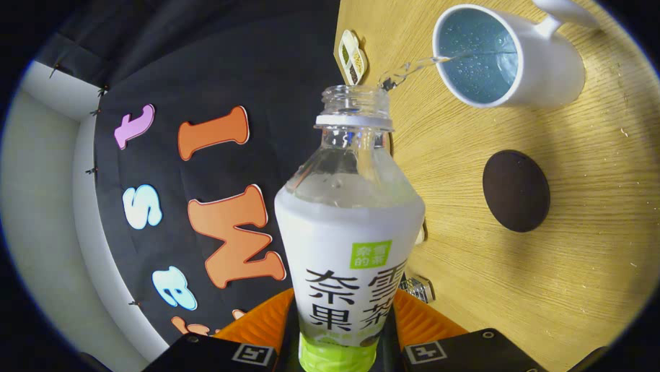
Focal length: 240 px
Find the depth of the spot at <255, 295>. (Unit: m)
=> ~0.649 m
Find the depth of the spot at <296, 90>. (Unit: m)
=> ~0.709 m
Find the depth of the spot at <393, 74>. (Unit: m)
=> ~0.385 m
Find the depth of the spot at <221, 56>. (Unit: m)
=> ~0.716 m
